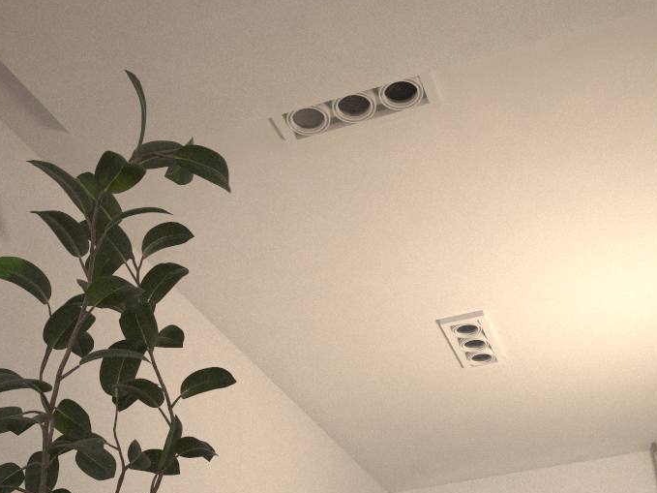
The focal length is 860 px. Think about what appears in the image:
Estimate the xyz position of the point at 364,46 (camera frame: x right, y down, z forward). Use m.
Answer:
(0.13, -0.69, 3.05)

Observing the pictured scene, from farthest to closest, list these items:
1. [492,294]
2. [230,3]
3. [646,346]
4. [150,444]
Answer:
[646,346] > [492,294] > [150,444] > [230,3]

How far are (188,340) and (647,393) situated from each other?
3244mm

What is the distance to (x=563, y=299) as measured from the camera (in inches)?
185

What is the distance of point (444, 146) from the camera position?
3.66 m

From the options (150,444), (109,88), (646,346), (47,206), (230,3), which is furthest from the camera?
(646,346)

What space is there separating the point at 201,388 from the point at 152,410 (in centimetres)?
122

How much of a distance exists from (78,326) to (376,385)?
351 cm

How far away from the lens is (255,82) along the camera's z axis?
10.4 feet

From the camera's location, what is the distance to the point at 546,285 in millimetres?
4573

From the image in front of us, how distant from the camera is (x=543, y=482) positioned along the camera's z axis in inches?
269

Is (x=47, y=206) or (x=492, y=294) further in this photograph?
(x=492, y=294)

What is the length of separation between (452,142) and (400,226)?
608 mm

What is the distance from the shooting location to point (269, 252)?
4.26 meters

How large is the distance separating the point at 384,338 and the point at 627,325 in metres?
1.45

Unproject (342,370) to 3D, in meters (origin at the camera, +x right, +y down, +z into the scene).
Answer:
(0.08, 0.77, 5.33)

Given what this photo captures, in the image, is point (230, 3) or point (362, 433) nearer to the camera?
point (230, 3)

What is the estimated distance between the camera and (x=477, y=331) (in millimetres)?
4900

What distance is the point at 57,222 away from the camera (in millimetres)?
2226

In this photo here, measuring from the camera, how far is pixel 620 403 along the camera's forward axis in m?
5.87

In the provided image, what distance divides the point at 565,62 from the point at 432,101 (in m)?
0.53

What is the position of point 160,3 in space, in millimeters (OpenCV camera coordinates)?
(-538, -777, 2901)

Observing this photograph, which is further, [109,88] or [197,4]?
[109,88]
